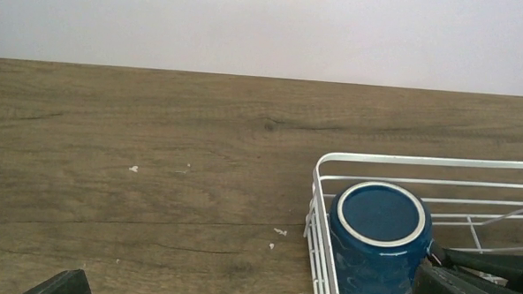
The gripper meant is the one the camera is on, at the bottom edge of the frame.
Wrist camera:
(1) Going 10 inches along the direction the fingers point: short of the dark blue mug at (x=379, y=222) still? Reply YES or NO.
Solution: NO
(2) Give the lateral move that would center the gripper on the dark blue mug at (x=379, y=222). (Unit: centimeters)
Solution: Right by 10.7 centimeters
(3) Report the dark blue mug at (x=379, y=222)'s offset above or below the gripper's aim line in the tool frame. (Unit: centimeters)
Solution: Down by 9.2 centimeters
